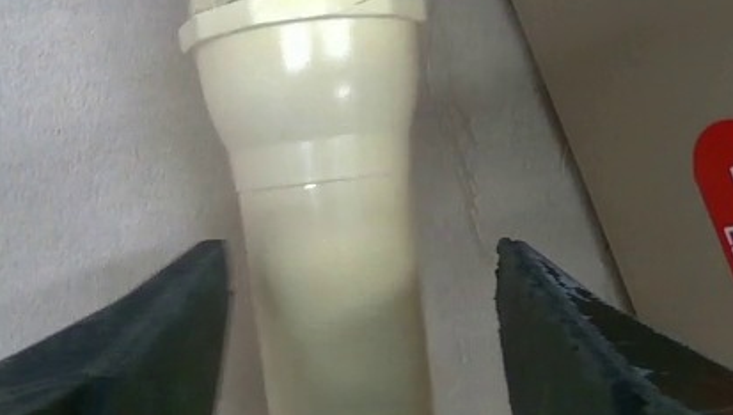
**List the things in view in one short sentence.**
In view are a cream-coloured tapered cylindrical object, two black gripper fingers, a brown box-like object and a pale grey surface.

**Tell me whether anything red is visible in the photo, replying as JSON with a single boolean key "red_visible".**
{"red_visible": true}

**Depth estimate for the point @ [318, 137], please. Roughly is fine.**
13 cm

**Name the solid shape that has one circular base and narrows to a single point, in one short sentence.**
That solid shape is a cone.

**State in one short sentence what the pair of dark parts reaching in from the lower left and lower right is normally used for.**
They are gripper fingers, normally used for grasping and holding objects.

